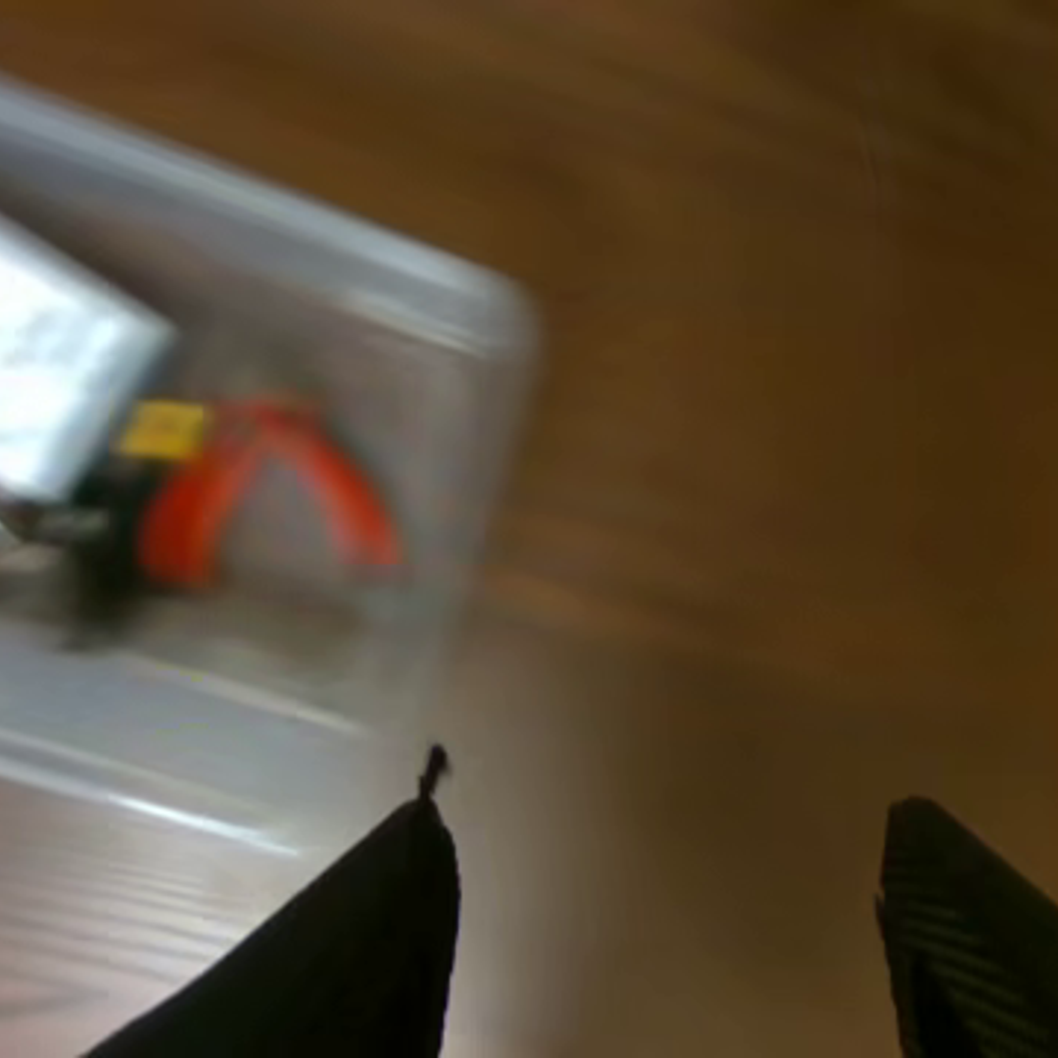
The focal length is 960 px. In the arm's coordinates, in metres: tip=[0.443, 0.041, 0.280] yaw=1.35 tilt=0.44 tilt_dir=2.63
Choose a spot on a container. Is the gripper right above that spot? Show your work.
Container: at (198, 724)
Going straight down, the gripper lands at: (569, 608)
Gap right in the picture ~ -0.144 m
Gap up in the picture ~ -0.046 m
Picture right, in the arm's axes = (cos(yaw), sin(yaw)) = (cos(1.35), sin(1.35)) = (0.219, 0.976)
Picture up, in the arm's axes = (-sin(yaw), cos(yaw)) = (-0.976, 0.219)
Move = gap right * picture right + gap up * picture up = -0.144 * (0.219, 0.976) + (-0.046) * (-0.976, 0.219) = (0.013, -0.151) m
Target = tip + move = (0.443, 0.041) + (0.013, -0.151) = (0.456, -0.110) m
Distance to move = sqrt(0.013**2 + (-0.151)**2) = 0.152 m
Lined up (within 0.02 m)? 0.152 >= 0.02, so no
